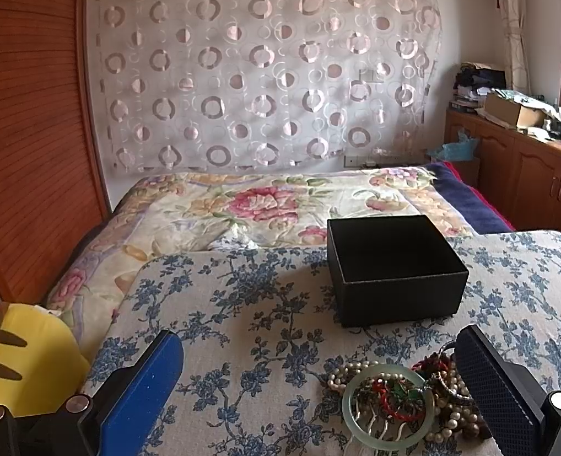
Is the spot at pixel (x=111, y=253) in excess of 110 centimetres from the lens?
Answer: no
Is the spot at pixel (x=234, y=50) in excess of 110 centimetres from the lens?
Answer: yes
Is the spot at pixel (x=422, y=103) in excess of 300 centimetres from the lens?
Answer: no
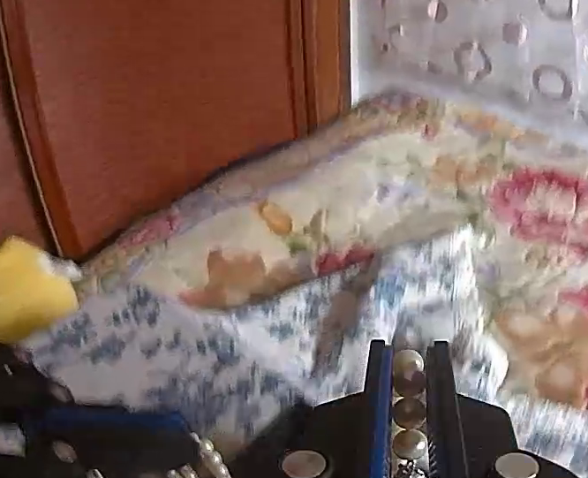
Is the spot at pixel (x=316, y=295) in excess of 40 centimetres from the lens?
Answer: yes
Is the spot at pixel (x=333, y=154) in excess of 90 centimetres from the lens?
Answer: yes
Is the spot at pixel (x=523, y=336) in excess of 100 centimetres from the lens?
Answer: no
